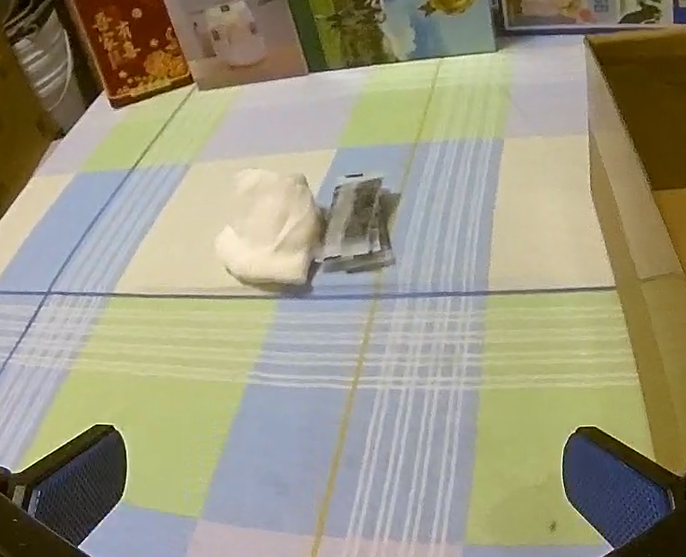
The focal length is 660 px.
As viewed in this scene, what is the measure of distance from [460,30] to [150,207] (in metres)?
0.349

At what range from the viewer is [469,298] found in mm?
429

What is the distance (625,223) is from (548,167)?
178mm

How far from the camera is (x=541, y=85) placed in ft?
1.933

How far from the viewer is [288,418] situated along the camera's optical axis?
15.43 inches

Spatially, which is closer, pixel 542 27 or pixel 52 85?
pixel 542 27

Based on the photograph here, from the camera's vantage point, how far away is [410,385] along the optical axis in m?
0.390

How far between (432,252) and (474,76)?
0.248 meters

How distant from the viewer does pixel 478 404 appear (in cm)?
36.9

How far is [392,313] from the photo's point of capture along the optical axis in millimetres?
435

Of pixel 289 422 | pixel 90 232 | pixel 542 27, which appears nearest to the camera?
pixel 289 422

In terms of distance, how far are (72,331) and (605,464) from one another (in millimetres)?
463

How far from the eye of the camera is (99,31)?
69.1 centimetres

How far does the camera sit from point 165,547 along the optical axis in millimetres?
341

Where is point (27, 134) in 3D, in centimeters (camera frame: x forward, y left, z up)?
(143.0, 74.0, 33.5)

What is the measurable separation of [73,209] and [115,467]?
0.560 m

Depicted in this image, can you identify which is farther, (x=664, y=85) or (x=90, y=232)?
(x=90, y=232)

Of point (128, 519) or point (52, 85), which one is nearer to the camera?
point (128, 519)

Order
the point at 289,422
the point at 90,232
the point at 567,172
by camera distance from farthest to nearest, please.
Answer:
the point at 90,232
the point at 567,172
the point at 289,422

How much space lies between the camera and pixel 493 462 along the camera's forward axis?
1.115 feet

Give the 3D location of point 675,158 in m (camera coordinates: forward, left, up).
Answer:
(0.428, -0.235, 0.084)

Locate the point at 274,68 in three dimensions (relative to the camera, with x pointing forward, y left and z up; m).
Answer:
(0.700, 0.074, 0.226)

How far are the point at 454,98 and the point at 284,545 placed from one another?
1.409 feet
